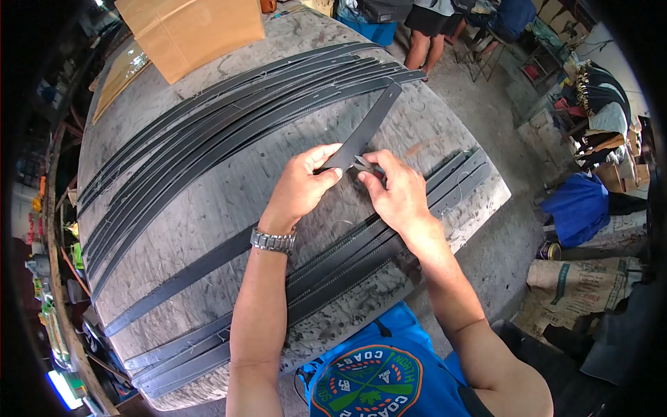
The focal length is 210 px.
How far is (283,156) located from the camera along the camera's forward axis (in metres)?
0.383

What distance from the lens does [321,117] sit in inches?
15.73

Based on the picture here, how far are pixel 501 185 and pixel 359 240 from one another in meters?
0.371

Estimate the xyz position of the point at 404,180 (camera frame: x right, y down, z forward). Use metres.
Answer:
(0.089, -0.051, 0.273)

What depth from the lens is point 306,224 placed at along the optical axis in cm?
36.3

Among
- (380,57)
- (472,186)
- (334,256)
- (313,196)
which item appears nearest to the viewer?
(313,196)

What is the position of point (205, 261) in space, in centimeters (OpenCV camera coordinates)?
(-25.0, 8.0, 34.1)

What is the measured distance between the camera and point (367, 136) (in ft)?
1.074

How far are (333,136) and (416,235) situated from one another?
246 millimetres

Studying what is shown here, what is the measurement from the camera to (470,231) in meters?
0.379

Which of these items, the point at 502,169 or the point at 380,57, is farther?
the point at 502,169

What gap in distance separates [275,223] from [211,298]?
8.70 inches

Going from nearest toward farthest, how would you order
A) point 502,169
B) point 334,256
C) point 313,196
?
point 313,196, point 334,256, point 502,169

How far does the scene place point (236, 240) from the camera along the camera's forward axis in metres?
0.352

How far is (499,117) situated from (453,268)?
187.1 centimetres

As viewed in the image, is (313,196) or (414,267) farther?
(414,267)

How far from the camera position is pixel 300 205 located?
27.4cm

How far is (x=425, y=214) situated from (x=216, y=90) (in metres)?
0.542

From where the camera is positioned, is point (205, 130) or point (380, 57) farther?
point (380, 57)

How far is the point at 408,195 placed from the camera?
27.3 cm

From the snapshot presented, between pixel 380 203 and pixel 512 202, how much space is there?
150.2 cm

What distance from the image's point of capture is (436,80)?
133.7cm

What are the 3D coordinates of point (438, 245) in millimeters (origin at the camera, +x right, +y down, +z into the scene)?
(142, 38, 275)
